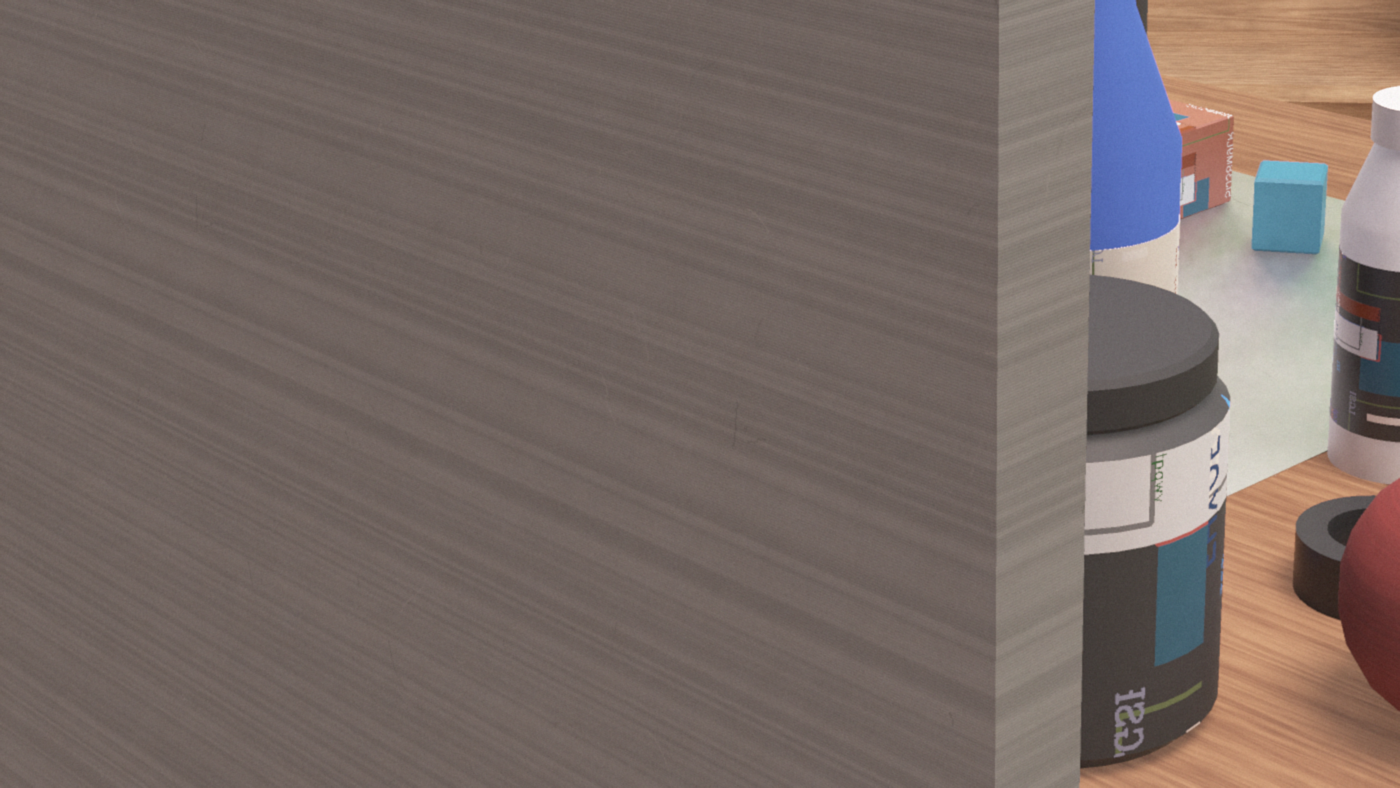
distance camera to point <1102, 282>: 28.4in
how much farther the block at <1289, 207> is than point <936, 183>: 26.7in
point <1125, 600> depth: 26.7in
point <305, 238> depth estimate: 19.9in
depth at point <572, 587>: 18.6in
